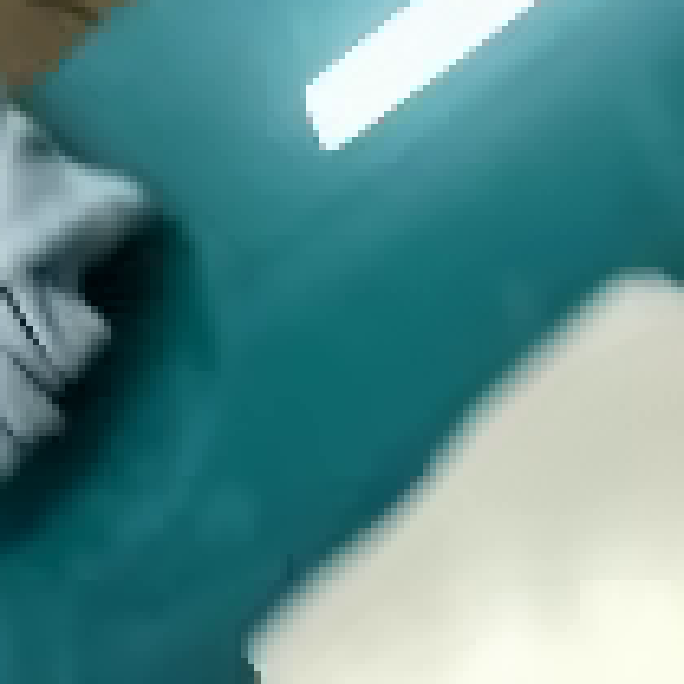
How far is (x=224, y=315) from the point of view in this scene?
0.475m

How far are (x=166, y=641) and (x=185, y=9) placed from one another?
232 millimetres

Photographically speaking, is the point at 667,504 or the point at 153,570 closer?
the point at 667,504

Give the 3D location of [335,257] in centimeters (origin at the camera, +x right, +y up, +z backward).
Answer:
(-0.2, 2.5, -45.6)

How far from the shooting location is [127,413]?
48.7 centimetres

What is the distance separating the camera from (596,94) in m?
0.421

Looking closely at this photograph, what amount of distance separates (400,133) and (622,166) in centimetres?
7.7

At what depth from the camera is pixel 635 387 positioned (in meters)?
0.345

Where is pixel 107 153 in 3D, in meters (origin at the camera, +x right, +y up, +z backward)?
(-0.084, 0.067, -0.543)

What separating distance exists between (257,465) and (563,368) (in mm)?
118

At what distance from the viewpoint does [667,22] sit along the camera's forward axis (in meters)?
0.417

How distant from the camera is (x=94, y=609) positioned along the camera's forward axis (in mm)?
463

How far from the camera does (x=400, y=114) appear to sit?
1.516ft

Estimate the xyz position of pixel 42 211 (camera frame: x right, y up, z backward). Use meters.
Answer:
(-0.093, 0.041, -0.466)

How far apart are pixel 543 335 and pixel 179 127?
0.591 ft

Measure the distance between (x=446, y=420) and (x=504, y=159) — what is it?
0.249 ft

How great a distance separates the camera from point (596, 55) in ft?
1.399

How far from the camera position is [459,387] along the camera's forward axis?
1.345 feet

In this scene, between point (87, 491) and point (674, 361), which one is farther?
point (87, 491)

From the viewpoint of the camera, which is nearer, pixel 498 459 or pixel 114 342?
pixel 498 459

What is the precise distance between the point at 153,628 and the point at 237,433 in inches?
2.56
